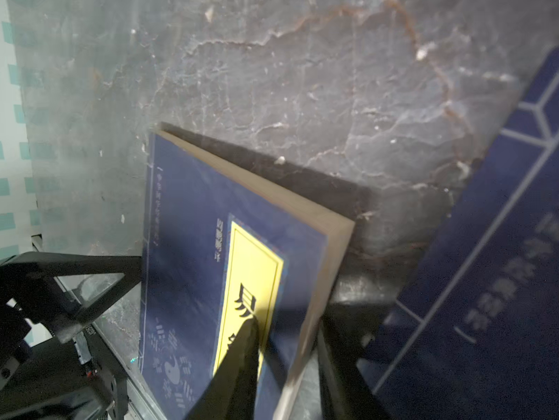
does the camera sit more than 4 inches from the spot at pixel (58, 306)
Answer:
yep
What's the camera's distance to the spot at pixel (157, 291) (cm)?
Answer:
16 centimetres
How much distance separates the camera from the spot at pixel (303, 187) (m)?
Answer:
0.09 metres
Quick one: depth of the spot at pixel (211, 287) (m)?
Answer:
0.12 metres
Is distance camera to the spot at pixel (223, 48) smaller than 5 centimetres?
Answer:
nope
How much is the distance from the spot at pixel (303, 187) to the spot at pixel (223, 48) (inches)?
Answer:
3 inches
